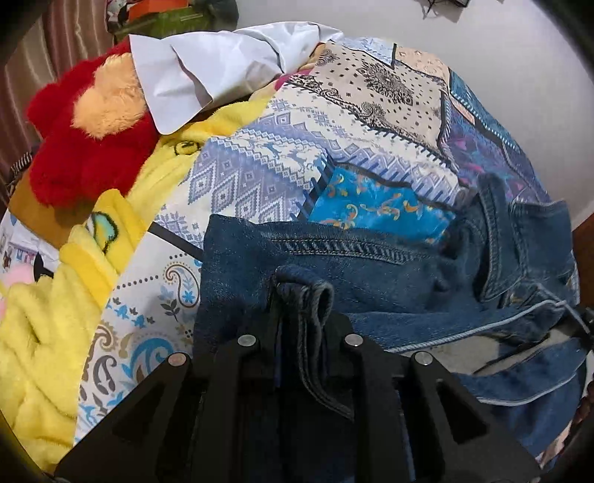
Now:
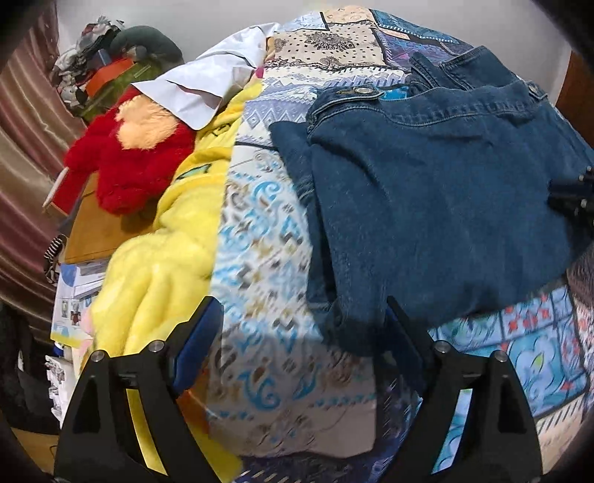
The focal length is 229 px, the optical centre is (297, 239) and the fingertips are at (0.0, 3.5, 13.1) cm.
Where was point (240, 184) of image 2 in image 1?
[116, 335]
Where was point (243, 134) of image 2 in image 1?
[171, 209]
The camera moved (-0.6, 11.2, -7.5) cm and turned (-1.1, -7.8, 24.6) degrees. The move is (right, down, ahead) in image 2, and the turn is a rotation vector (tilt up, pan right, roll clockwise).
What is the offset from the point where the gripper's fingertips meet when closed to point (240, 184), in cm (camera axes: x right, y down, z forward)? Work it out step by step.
In image 1: (116, 335)
Lens distortion: too large to triangulate
Depth ≈ 16.0 cm
Right of the camera ≈ -4.2 cm
Down from the camera ≈ -4.0 cm
From the fingertips = (right, down, depth) - fingertips = (-4.2, -4.0, 16.0) - (0.0, 3.5, 13.1) = (-4.2, -7.5, 2.9) cm
Is that point where the fingertips would close? no
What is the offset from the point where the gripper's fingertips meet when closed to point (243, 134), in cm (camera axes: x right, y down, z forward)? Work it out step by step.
In image 1: (171, 209)
Lens distortion: too large to triangulate
Depth ≈ 20.5 cm
Right of the camera ≈ -5.4 cm
Down from the camera ≈ -10.4 cm
From the fingertips = (right, down, depth) - fingertips = (-5.4, -10.4, 20.5) - (0.0, 3.5, 13.1) = (-5.4, -13.9, 7.4) cm
Is that point where the fingertips would close? no
